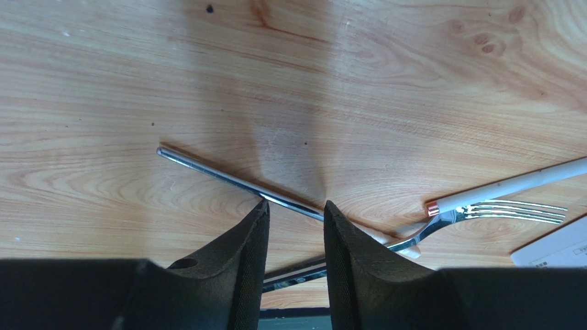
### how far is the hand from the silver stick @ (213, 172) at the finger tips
0.045 meters

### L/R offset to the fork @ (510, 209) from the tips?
0.138 meters right

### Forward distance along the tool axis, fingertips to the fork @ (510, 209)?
0.022 meters

